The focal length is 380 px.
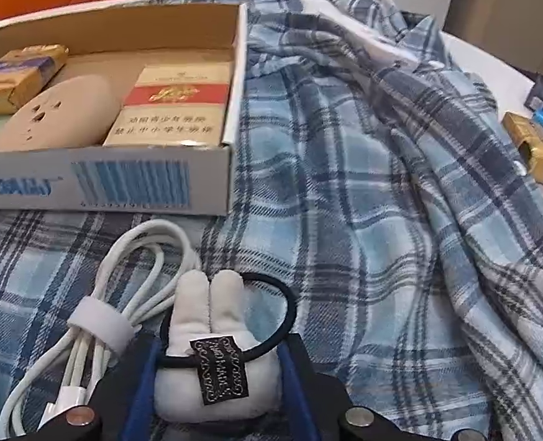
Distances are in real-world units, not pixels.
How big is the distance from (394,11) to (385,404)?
14.16 inches

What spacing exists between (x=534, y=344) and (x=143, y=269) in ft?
0.57

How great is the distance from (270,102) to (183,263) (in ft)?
0.43

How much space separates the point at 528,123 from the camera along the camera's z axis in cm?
23.2

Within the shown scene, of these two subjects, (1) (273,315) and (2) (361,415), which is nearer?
(2) (361,415)

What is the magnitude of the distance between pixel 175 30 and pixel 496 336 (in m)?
0.29

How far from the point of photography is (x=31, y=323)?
0.432 feet

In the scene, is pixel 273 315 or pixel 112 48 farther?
pixel 112 48

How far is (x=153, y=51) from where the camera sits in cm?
27.4

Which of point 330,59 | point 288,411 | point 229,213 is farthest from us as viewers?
point 330,59

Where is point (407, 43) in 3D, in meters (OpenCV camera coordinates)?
(0.126, -0.158, 0.301)

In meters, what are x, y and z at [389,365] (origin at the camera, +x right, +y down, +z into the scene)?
(0.046, 0.054, 0.133)

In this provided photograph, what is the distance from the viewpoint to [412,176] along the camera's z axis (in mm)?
196

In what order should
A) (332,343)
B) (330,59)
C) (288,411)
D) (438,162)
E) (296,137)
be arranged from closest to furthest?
(288,411) → (332,343) → (438,162) → (296,137) → (330,59)

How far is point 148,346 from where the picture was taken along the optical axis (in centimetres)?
10.0

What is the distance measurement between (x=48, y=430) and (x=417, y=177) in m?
0.19

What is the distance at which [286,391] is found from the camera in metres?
0.10

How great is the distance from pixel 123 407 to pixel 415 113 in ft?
0.69

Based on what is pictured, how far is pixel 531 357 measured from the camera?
0.13 m

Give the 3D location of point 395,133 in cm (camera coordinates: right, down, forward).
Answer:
(7.5, -5.2, 21.6)

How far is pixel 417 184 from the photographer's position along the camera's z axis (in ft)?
0.63

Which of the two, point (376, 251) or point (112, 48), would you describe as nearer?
point (376, 251)

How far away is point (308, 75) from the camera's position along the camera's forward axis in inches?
9.73
